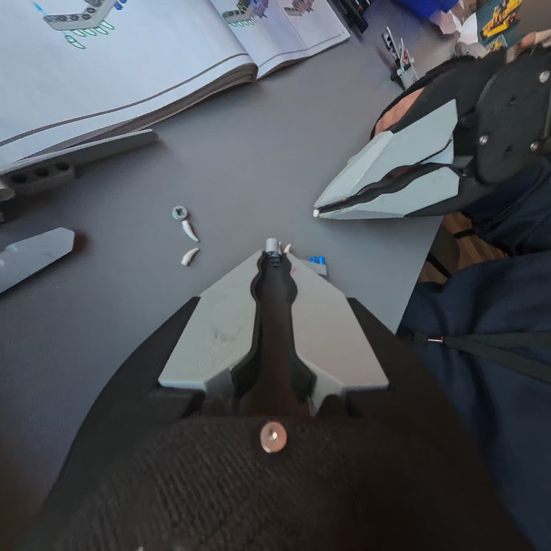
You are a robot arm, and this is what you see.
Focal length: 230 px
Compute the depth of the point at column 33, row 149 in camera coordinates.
Somewhere near 3.8 in.
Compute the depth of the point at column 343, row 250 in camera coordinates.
Somewhere near 7.9 in.
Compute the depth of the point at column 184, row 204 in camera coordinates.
Somewhere near 5.4 in.
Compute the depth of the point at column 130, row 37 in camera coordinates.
Somewhere near 5.1 in.
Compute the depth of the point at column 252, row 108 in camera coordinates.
Somewhere near 7.1 in.
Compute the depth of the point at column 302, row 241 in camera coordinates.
Somewhere near 7.0 in.
